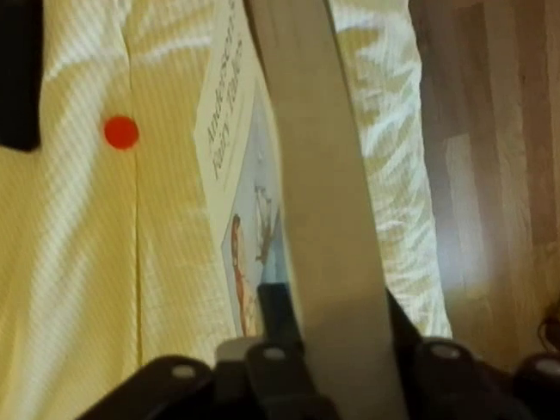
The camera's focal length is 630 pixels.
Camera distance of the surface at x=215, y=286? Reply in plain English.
669 millimetres, roughly.

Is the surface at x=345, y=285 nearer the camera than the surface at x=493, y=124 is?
yep

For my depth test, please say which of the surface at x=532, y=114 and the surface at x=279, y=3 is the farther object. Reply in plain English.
Farther: the surface at x=532, y=114

